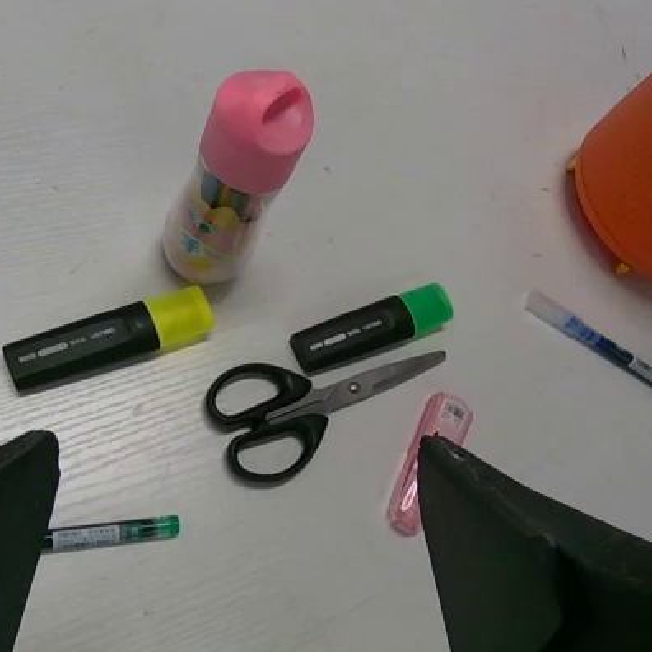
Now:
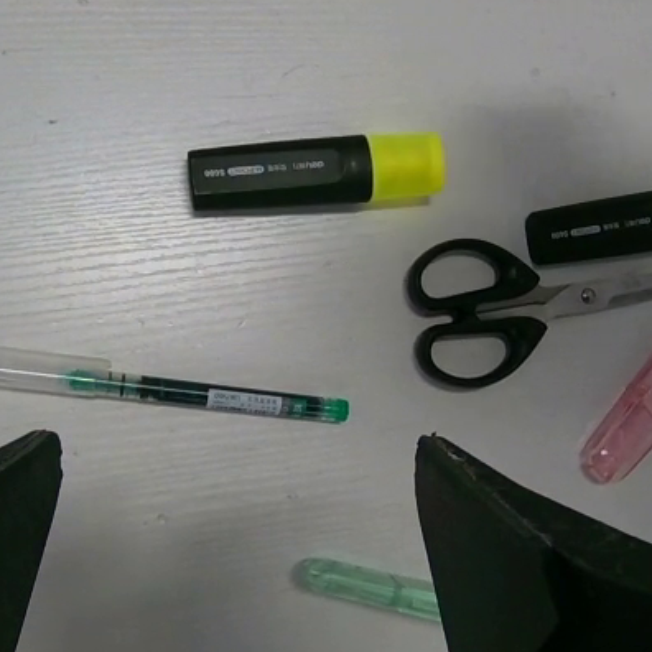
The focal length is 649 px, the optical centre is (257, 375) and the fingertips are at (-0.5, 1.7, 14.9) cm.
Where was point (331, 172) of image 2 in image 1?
[122, 334]
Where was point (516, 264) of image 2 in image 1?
[289, 375]
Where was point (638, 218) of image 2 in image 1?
[371, 322]
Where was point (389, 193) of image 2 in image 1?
[173, 338]
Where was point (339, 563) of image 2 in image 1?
out of view
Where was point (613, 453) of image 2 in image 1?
[411, 507]
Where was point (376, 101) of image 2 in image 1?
[149, 278]
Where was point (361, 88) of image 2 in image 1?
[135, 269]
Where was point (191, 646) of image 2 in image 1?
out of view
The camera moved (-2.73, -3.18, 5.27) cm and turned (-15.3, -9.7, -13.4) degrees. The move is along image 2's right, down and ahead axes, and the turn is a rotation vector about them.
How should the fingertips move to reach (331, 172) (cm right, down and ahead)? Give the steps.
Match in image 1: (122, 334)
Lens distortion: small
Corrected for the turn = (122, 334) rotated by (15.3, 9.7, 13.4) degrees = (263, 137)
Shift in x = 263 - 331 = -68 px
Pixels from centre = 263 - 257 = 6 px
Depth = (focal length * move right - pixels from centre * move ahead) / shift = (649 * (-2.73) - 6 * 5.27) / (-68) = (-1771.77 - 31.62) / (-68) = -1803.39 / (-68) = 26.5 cm
Right of the camera = (x - centre x) * depth / focal length = (331 - 257) * 26.5 / 649 = 3.0 cm
Down from the camera = (y - centre y) * depth / focal length = (172 - 375) * 26.5 / 649 = -8.3 cm
From the fingertips = (right, down, depth) - fingertips = (3.0, -8.3, 26.5) - (-0.5, 1.7, 14.9) = (3.5, -10.0, 11.6) cm
Between the fingers? no
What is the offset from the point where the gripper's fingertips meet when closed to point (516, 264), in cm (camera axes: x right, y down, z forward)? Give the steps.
Match in image 1: (289, 375)
Lens distortion: small
Corrected for the turn = (289, 375) rotated by (15.3, 9.7, 13.4) degrees = (424, 218)
Shift in x = 424 - 516 = -92 px
Pixels from centre = 424 - 257 = 167 px
Depth = (focal length * move right - pixels from centre * move ahead) / shift = (649 * (-2.73) - 167 * 5.27) / (-92) = (-1771.77 - 880.09) / (-92) = -2651.86 / (-92) = 28.8 cm
Right of the camera = (x - centre x) * depth / focal length = (516 - 257) * 28.8 / 649 = 11.5 cm
Down from the camera = (y - centre y) * depth / focal length = (264 - 375) * 28.8 / 649 = -4.9 cm
From the fingertips = (right, down, depth) - fingertips = (11.5, -4.9, 28.8) - (-0.5, 1.7, 14.9) = (12.0, -6.6, 13.9) cm
Between the fingers? no
